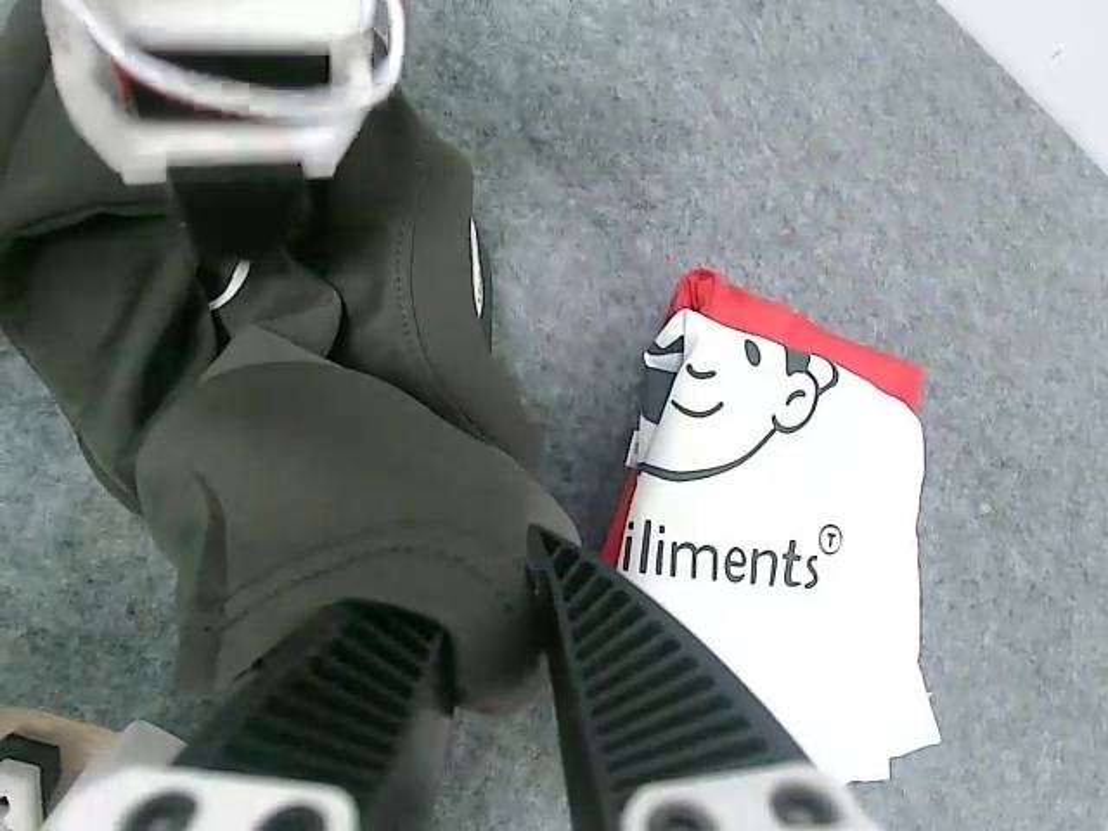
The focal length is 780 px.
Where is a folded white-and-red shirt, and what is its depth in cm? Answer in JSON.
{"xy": [779, 520], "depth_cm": 29.8}
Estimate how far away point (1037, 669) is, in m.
0.424
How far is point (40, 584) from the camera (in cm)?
22.3
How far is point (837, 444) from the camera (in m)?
0.311
